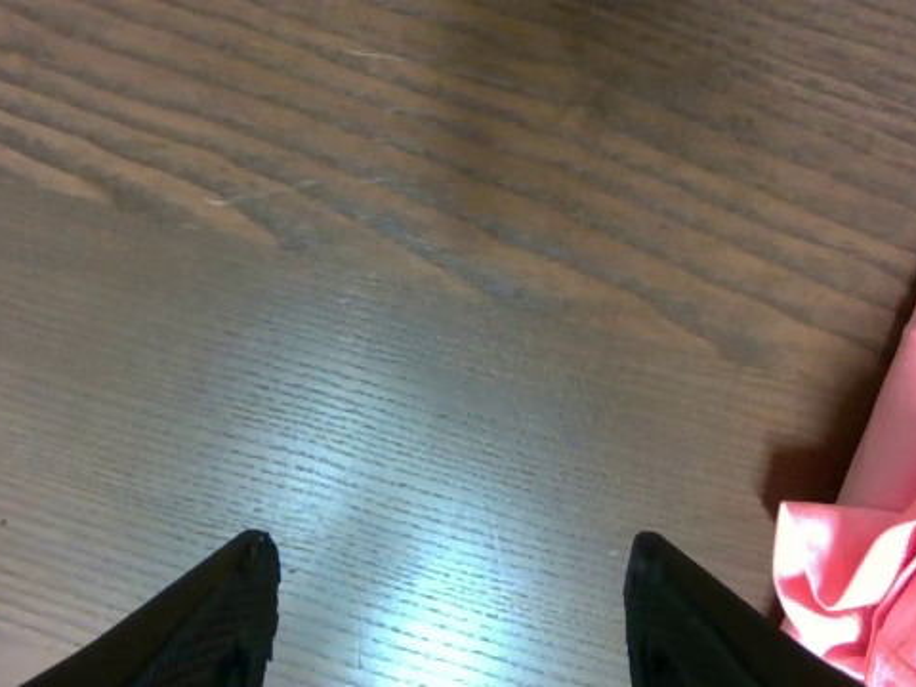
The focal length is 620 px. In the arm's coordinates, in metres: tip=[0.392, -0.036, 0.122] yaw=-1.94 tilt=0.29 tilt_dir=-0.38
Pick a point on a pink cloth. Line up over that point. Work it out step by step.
Pink cloth: pixel (909, 565)
Going straight down, the gripper lands at: (439, 378)
Gap right in the picture: about 0.142 m
Gap up in the picture: about -0.047 m
Picture right, in the arm's axes = (cos(yaw), sin(yaw)) = (cos(-1.94), sin(-1.94)) = (-0.361, -0.933)
Picture up, in the arm's axes = (-sin(yaw), cos(yaw)) = (0.933, -0.361)
Move = gap right * picture right + gap up * picture up = 0.142 * (-0.361, -0.933) + (-0.047) * (0.933, -0.361) = (-0.095, -0.116) m
Target = tip + move = (0.392, -0.036) + (-0.095, -0.116) = (0.297, -0.152) m
Distance to move = sqrt((-0.095)^2 + (-0.116)^2) = 0.150 m
Lined up already (within 0.02 m)? 0.150 >= 0.02, so no
